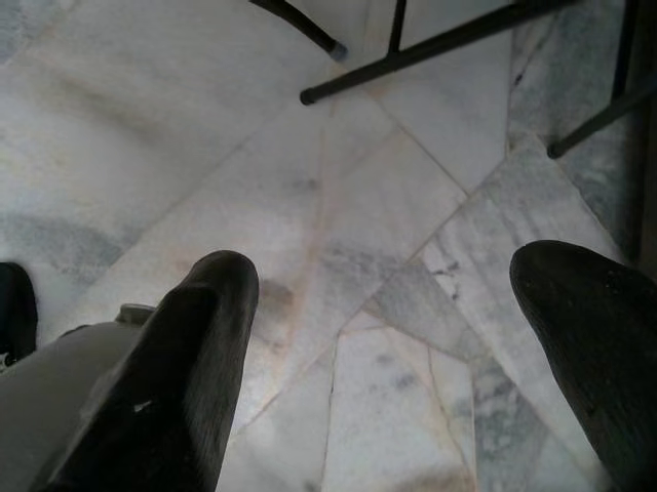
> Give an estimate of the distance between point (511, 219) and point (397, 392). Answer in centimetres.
Approximately 33.1 cm.
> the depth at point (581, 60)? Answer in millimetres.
Approximately 689 mm.
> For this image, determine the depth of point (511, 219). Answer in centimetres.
Approximately 66.9 cm.
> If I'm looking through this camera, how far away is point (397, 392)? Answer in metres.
Approximately 0.639 m.
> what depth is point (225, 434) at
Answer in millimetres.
Approximately 76 mm.
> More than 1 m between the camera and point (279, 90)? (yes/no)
No.
